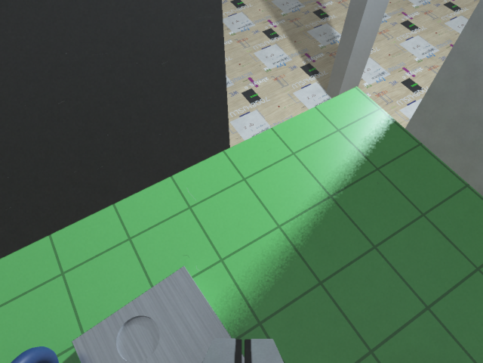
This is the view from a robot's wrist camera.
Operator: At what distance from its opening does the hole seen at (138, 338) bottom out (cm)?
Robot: Around 0.4 cm
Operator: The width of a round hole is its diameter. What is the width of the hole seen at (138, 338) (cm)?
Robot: Around 3.0 cm
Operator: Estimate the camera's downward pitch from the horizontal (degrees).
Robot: Around 57 deg
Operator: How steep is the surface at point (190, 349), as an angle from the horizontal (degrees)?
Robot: Around 0 deg
